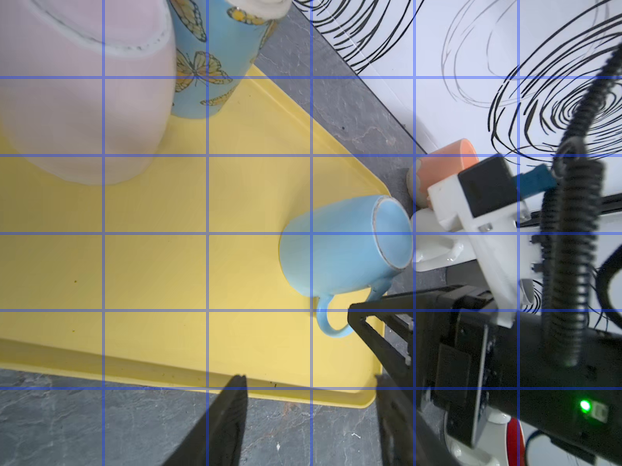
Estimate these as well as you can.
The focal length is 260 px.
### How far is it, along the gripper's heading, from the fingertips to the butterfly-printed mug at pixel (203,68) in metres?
0.14

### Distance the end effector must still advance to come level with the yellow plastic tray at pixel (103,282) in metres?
0.07

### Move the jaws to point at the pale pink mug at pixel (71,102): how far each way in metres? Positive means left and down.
[+0.10, -0.09]

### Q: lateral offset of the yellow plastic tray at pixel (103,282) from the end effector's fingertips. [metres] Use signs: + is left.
+0.13

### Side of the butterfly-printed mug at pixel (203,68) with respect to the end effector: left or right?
left

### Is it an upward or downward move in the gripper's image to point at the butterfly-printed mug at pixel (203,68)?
up

